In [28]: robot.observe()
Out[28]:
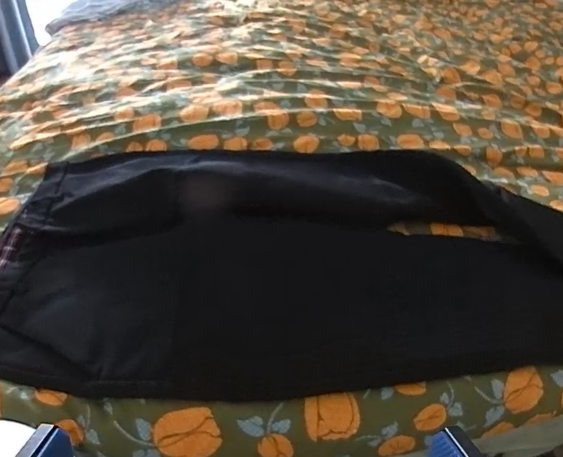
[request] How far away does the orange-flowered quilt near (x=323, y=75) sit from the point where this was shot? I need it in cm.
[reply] 80.7 centimeters.
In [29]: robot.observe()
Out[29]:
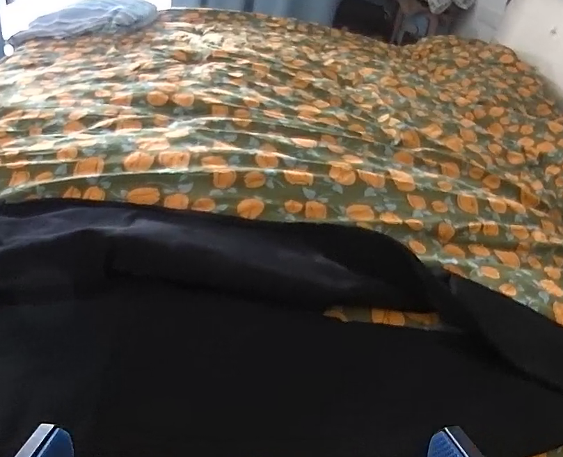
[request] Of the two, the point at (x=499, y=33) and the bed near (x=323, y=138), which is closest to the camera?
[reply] The bed near (x=323, y=138).
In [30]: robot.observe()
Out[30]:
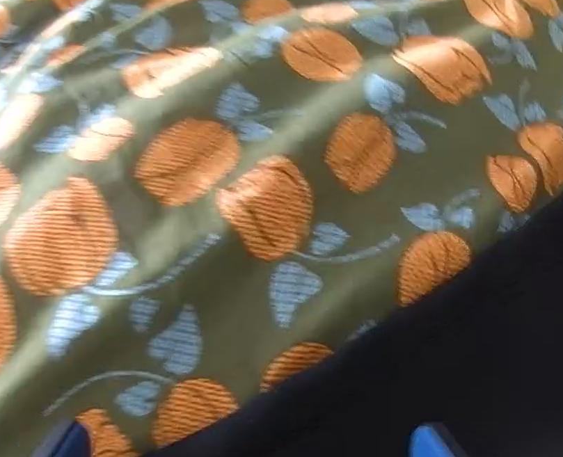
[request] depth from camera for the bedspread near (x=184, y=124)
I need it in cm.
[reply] 16.6 centimeters.
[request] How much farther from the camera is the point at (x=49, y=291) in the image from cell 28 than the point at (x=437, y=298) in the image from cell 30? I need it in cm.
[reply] 24.2 centimeters.
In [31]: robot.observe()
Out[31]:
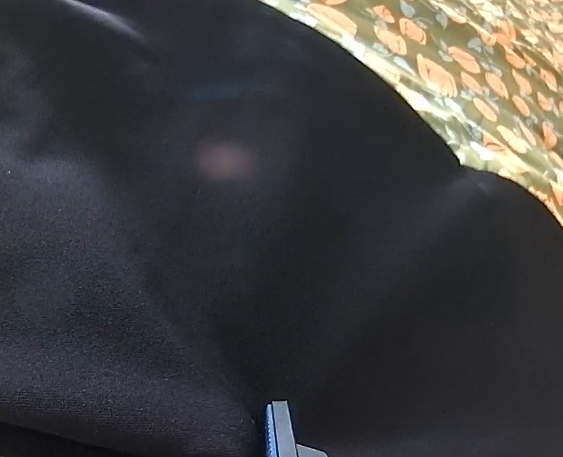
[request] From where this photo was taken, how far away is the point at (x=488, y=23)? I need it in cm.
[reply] 59.6 centimeters.
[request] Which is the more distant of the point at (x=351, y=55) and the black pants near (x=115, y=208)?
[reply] The point at (x=351, y=55).
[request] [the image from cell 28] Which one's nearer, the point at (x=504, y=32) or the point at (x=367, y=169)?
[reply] The point at (x=367, y=169).
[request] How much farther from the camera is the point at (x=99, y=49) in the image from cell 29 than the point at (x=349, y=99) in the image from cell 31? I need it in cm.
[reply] 87.9 centimeters.
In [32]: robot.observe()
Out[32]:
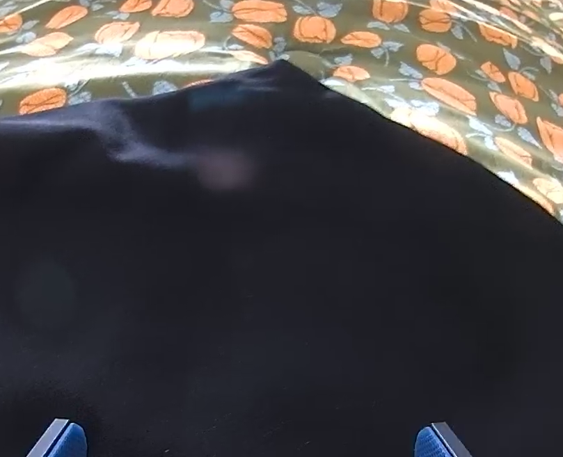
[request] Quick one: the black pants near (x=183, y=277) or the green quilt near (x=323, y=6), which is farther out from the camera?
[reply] The green quilt.
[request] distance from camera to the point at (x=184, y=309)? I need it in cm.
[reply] 13.5 centimeters.
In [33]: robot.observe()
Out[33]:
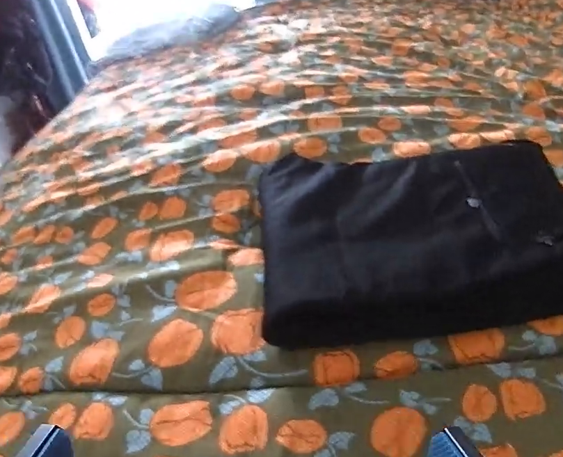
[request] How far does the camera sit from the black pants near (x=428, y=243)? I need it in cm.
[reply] 33.4 centimeters.
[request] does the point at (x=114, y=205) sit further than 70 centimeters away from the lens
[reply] No.
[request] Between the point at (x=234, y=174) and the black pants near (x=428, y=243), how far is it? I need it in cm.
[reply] 26.0 centimeters.
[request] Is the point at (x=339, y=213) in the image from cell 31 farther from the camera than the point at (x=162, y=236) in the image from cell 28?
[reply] No.
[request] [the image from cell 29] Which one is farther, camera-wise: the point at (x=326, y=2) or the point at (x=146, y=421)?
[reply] The point at (x=326, y=2).
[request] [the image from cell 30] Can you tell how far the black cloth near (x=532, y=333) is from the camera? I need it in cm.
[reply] 13.5 centimeters.
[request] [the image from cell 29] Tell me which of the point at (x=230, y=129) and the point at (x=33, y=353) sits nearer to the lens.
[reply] The point at (x=33, y=353).
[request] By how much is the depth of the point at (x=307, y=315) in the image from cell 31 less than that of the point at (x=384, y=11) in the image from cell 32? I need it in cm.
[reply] 20.1 centimeters.
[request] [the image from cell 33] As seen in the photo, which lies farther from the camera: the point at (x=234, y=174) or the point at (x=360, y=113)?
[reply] The point at (x=360, y=113).
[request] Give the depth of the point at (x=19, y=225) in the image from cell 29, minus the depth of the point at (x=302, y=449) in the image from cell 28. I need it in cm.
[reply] 14.5 centimeters.
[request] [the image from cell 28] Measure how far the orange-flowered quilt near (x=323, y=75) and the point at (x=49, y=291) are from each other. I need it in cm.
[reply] 63.8 centimeters.
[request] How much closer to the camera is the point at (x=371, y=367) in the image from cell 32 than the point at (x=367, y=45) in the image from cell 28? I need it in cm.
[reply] 86.4 centimeters.
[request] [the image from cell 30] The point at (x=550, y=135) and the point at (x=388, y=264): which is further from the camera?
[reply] The point at (x=550, y=135).
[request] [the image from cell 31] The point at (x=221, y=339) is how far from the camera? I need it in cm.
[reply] 12.4 centimeters.
